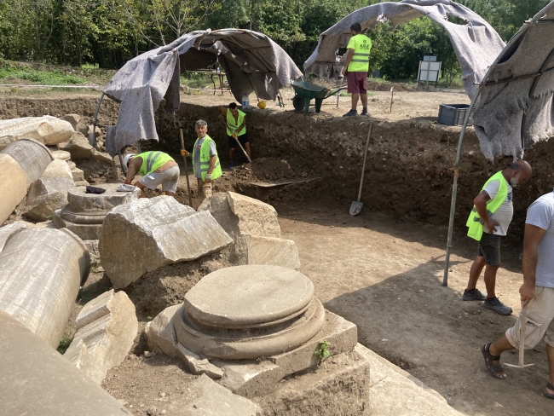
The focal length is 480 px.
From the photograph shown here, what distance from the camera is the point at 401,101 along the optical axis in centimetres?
1305

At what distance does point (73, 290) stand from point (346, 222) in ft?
20.0

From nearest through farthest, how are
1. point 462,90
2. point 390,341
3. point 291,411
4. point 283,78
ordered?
point 291,411 → point 390,341 → point 283,78 → point 462,90

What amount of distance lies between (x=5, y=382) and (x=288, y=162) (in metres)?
9.21

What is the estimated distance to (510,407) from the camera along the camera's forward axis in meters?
4.39

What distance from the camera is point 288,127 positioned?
1136 centimetres

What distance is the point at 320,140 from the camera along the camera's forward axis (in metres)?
10.6

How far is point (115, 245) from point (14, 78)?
50.5 ft

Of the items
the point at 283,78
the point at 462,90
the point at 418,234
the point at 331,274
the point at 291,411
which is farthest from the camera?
the point at 462,90

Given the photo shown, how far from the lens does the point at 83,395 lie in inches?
96.5

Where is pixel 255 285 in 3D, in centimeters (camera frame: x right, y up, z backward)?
(-17, -61, -379)

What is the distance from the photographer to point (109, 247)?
15.3 feet

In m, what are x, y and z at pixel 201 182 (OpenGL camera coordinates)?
(-1.38, 0.46, -8.87)

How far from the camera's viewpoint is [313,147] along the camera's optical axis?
35.5 feet

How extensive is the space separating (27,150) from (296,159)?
5546 millimetres

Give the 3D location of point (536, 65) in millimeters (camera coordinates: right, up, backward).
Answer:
(3178, 1748, -5918)

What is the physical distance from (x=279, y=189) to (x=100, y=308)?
703 cm

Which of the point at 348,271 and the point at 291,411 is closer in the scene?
the point at 291,411

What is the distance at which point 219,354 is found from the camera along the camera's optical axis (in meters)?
3.30

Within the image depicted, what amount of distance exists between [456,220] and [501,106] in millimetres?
3092

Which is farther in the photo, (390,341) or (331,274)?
(331,274)

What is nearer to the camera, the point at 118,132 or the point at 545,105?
the point at 545,105

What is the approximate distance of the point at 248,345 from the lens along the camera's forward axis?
10.8 ft
